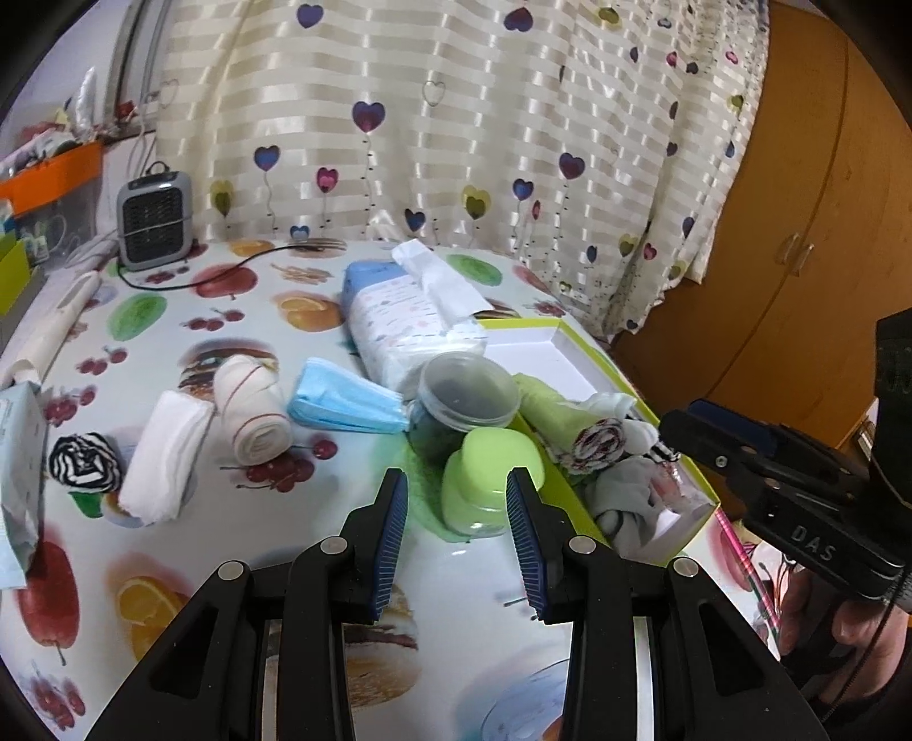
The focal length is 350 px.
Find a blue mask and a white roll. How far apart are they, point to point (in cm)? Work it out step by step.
Blue mask: at (334, 397), depth ≈ 21.3 cm
White roll: at (248, 397), depth ≈ 19.4 cm
Difference across the image ≈ 5.3 cm
Depth difference = 21.3 - 19.4 = 1.9 cm
Distance = √(difference across the image² + depth difference²) = √(5.3² + 1.9²) = 5.6 cm
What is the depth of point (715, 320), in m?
0.788
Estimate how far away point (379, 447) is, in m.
0.250
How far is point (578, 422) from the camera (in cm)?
22.3
